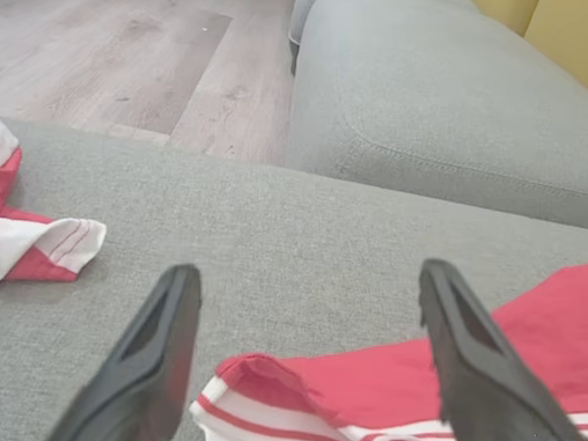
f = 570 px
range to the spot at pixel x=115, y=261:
312mm
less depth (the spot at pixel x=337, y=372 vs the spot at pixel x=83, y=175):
the spot at pixel x=337, y=372
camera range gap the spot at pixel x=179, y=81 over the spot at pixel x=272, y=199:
1211mm
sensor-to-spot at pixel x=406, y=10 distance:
1268mm
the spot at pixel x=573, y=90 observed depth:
1002mm
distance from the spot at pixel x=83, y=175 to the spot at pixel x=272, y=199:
132mm
